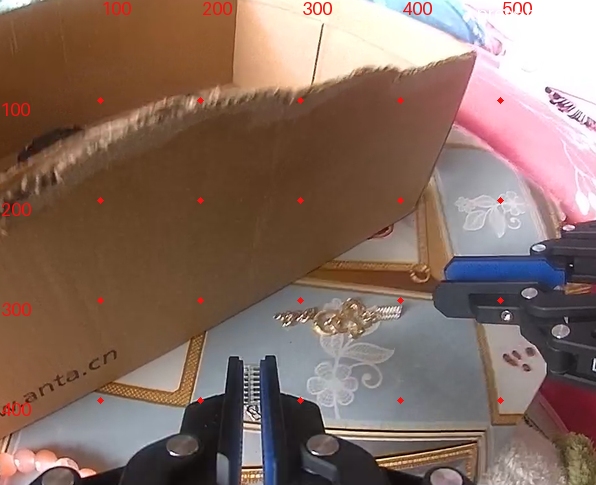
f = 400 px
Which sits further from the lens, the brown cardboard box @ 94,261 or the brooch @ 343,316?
brooch
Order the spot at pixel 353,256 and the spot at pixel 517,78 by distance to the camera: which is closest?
spot at pixel 353,256
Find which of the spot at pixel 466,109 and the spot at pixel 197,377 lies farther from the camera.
spot at pixel 466,109
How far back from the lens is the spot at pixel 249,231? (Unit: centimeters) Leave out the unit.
14.3
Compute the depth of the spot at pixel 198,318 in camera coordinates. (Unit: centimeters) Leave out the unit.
16.0
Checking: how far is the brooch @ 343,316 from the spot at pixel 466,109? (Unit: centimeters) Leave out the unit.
28.2
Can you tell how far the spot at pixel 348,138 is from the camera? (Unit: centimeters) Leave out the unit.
14.7
